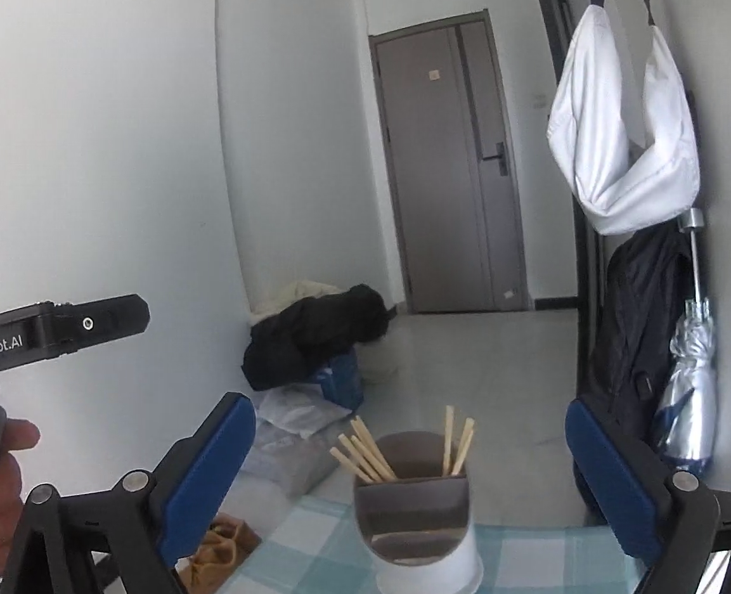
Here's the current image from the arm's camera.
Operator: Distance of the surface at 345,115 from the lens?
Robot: about 2.20 meters
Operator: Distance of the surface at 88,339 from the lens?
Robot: about 0.13 meters
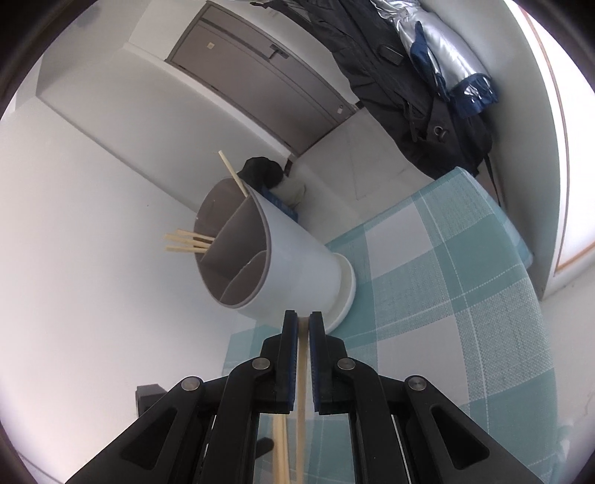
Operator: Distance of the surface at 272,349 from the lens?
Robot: about 0.09 meters
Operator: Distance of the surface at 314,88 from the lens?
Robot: about 1.80 meters
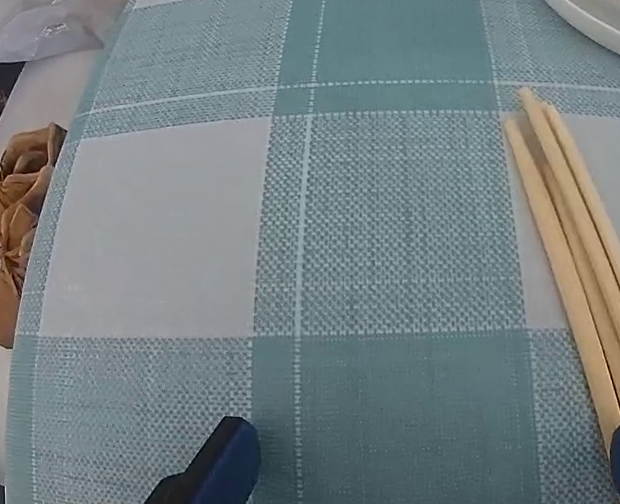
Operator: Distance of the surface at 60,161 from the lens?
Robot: about 0.17 meters
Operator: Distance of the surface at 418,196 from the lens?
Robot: about 0.14 meters
